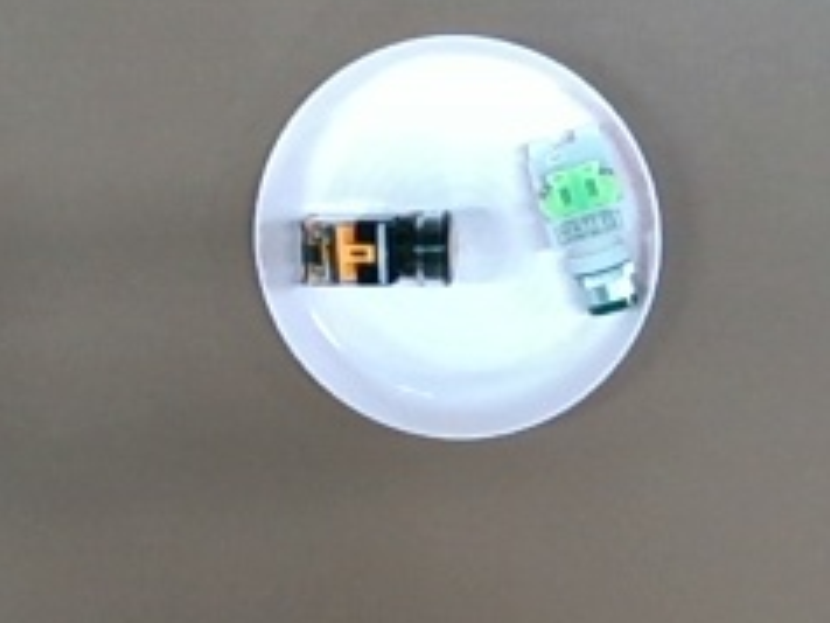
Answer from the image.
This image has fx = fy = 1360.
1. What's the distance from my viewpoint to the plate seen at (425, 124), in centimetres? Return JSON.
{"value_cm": 61.7}
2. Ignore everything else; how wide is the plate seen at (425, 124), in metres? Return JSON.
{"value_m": 0.186}
